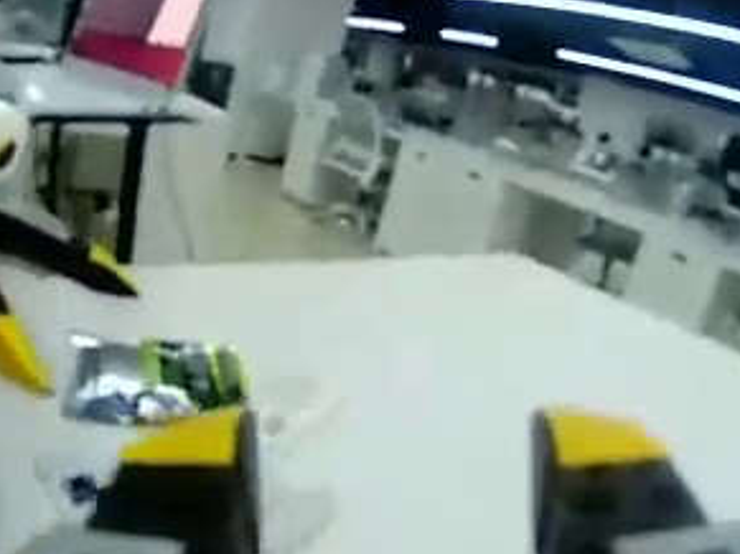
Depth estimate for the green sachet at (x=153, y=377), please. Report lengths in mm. 417 mm.
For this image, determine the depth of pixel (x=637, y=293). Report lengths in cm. 213.7 cm.
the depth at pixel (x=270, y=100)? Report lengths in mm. 4549 mm.
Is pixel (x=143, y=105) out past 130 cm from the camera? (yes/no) No.
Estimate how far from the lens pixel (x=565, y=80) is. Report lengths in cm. 464.3 cm.
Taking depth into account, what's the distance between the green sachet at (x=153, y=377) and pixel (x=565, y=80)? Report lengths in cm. 509.9 cm.
